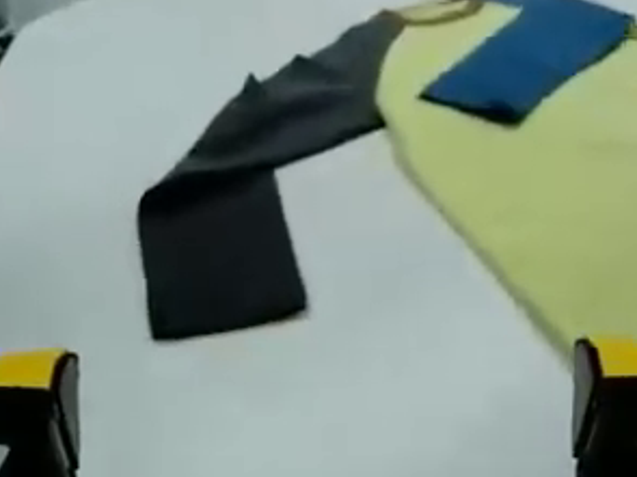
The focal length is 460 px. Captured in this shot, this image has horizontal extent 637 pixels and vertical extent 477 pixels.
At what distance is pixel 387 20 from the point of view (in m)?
0.46

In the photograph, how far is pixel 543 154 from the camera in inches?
11.21

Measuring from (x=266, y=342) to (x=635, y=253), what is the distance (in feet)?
0.69

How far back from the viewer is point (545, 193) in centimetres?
26.1

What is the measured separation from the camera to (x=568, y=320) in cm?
20.3

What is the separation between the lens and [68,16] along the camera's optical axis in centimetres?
77.4

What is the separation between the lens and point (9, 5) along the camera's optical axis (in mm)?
1524

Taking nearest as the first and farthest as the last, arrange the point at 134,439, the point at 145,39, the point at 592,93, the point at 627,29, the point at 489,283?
the point at 134,439 → the point at 489,283 → the point at 592,93 → the point at 627,29 → the point at 145,39

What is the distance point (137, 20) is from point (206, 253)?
1.813ft

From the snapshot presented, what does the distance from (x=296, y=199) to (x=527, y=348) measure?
0.17m

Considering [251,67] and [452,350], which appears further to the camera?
[251,67]

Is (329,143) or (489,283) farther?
(329,143)

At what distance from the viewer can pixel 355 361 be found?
21.6cm

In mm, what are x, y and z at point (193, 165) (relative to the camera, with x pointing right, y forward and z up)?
(-92, 327, 52)

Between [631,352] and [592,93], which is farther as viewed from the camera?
[592,93]

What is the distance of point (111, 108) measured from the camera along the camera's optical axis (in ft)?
1.40

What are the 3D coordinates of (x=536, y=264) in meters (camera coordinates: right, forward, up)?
(0.117, 0.230, -0.018)

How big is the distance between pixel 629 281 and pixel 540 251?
56 mm

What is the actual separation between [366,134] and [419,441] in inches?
8.83

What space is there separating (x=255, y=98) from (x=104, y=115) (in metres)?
0.17

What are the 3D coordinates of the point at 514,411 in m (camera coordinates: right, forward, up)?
(0.085, 0.183, -0.081)

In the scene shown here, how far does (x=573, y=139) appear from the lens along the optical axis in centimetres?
29.0

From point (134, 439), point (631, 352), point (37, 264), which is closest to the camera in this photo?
point (631, 352)
